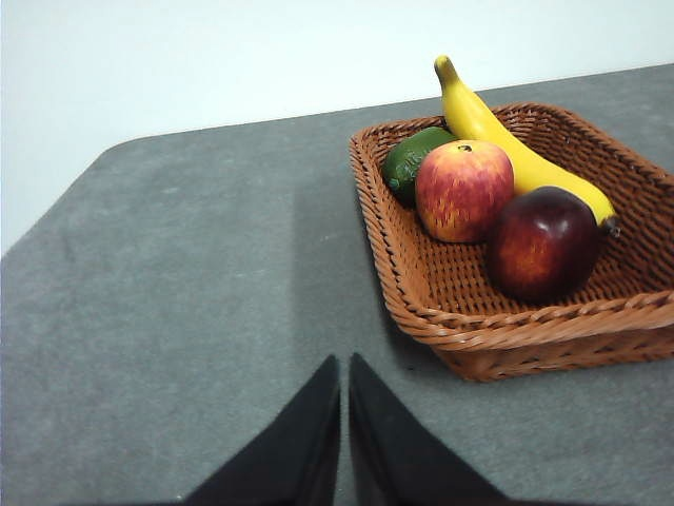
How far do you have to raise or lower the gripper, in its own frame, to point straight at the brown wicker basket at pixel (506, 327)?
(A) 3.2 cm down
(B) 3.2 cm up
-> A
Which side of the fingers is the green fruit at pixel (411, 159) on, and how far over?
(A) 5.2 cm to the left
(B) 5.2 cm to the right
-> B
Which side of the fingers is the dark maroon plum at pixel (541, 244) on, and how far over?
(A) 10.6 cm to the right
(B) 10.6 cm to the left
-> A
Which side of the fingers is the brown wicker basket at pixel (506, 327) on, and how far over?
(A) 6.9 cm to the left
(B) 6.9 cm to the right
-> B
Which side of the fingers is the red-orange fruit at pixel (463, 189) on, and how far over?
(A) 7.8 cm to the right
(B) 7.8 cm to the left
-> A
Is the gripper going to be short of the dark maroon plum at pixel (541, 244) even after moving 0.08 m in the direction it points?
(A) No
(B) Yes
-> B
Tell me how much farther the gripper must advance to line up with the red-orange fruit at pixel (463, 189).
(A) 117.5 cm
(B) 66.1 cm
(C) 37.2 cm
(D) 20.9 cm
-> D
